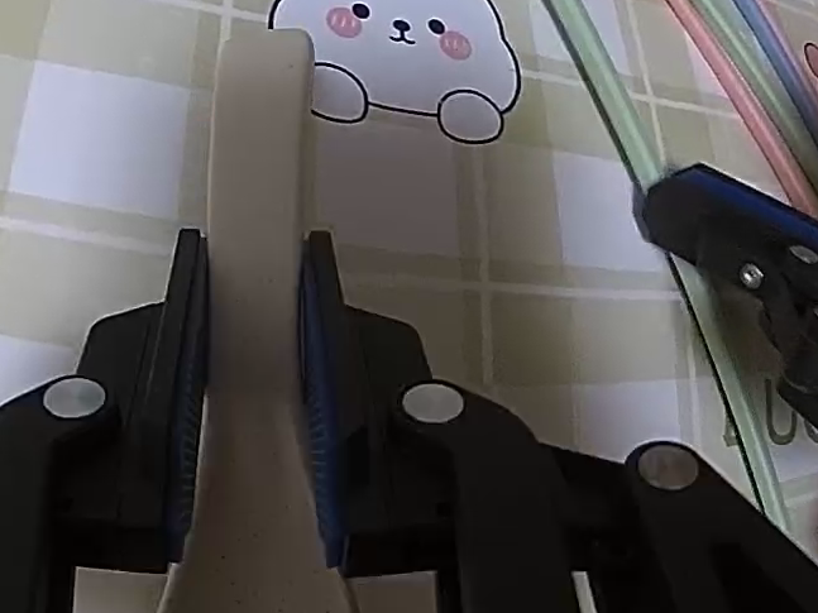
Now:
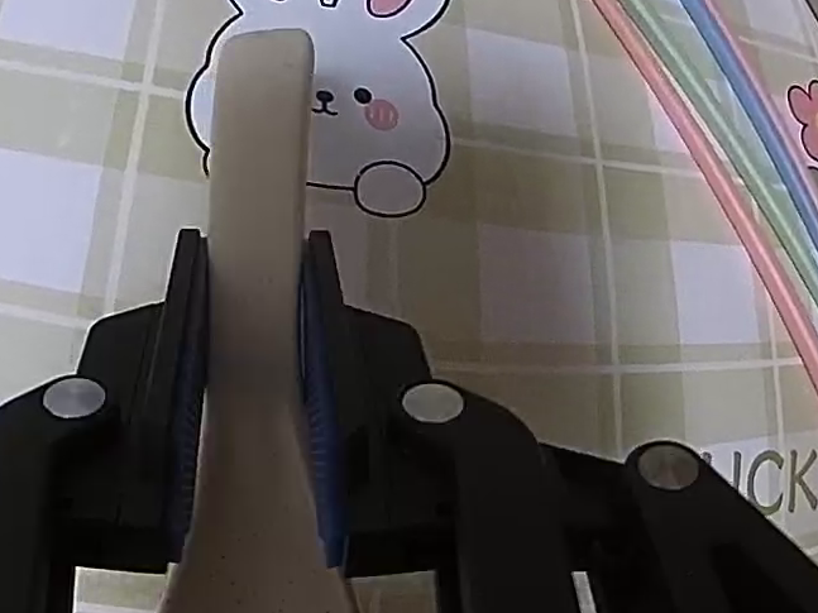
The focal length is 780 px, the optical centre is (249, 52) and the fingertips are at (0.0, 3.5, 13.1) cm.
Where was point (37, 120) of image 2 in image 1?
[116, 40]
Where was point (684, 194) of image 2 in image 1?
[727, 133]
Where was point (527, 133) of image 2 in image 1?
[587, 69]
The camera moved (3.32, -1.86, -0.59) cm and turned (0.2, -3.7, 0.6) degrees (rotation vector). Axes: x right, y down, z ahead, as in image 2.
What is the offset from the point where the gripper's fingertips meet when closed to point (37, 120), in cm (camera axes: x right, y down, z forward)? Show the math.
Match in image 1: (116, 40)
Lens distortion: small
With the camera's turn undone = (116, 40) rotated by (-0.2, 3.7, -0.6) degrees = (167, 44)
Disparity in x = 167 - 37 = 130 px
Pixels from centre = 167 - 249 = -82 px
Depth = (focal length * move right - pixels from centre * move ahead) / disparity = (780 * 3.32 - (-82) * (-0.59)) / 130 = (2589.6 - 48.38) / 130 = 2541.22 / 130 = 19.5 cm
Right of the camera: about -5.5 cm
Down from the camera: about 1.8 cm
From the fingertips = (right, down, depth) - fingertips = (-5.5, 1.8, 19.5) - (0.0, 3.5, 13.1) = (-5.5, -1.7, 6.4) cm
Would the fingertips close on that exact spot? no
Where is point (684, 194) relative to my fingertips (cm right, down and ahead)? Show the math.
Match in image 1: (727, 133)
Lens distortion: too large to triangulate
Depth: about 21.3 cm
Right of the camera: about 13.6 cm
Down from the camera: about 4.4 cm
From the fingertips = (right, down, depth) - fingertips = (13.6, 4.4, 21.3) - (0.0, 3.5, 13.1) = (13.6, 0.9, 8.2) cm
Would the fingertips close on that exact spot? no
